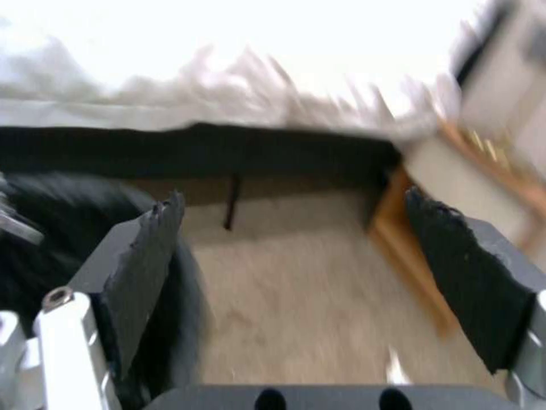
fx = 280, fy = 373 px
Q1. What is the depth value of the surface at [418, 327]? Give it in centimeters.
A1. 91.2

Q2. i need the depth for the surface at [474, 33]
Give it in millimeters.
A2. 1098

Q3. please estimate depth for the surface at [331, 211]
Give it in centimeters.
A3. 118.7

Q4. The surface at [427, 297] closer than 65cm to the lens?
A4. no

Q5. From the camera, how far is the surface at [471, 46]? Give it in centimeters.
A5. 112.7

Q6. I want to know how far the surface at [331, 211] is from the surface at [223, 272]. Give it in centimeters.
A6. 56.0

